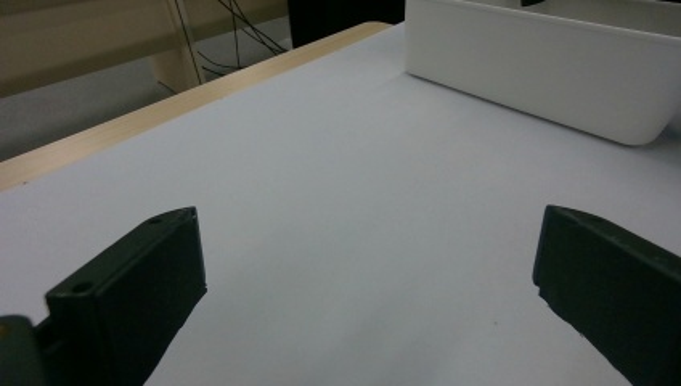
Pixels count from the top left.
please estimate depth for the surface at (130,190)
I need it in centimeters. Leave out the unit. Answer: 28.8
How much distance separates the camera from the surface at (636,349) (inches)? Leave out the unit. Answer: 2.8
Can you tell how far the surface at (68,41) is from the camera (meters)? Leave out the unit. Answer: 1.250
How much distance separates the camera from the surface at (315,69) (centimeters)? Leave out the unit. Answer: 46.4
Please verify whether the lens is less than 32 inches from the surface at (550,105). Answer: yes
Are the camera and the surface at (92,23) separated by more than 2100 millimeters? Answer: no
